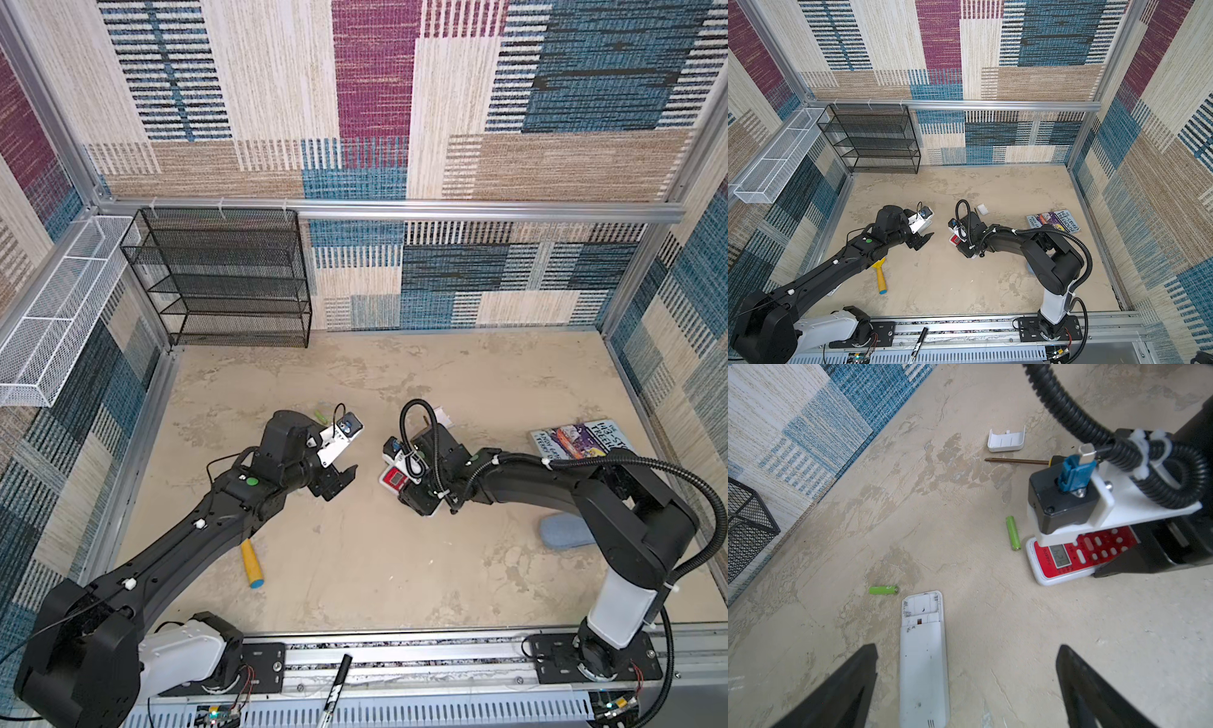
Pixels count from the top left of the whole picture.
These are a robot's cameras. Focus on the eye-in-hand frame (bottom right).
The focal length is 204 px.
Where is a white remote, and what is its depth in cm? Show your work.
Pixel: (923, 657)
Edge pixels: (900, 659), (946, 659)
Apparent span = 946 - 900 = 46 px
Physical span ≈ 5.4 cm
Distance = focal length × physical span / apparent span = 204 × 5.4 / 46 = 23.9 cm
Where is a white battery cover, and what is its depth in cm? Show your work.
Pixel: (1006, 439)
Edge pixels: (987, 441), (1024, 438)
Apparent span = √((1024 - 987)² + (441 - 438)²) = 37 px
Physical span ≈ 5.7 cm
Distance = focal length × physical span / apparent span = 204 × 5.7 / 37 = 31.4 cm
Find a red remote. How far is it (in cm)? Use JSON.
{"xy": [1072, 556], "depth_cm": 22.1}
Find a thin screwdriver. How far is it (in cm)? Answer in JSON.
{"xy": [1018, 461], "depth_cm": 29.6}
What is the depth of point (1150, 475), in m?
0.11
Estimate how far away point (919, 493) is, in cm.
34.3
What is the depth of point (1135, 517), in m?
0.13
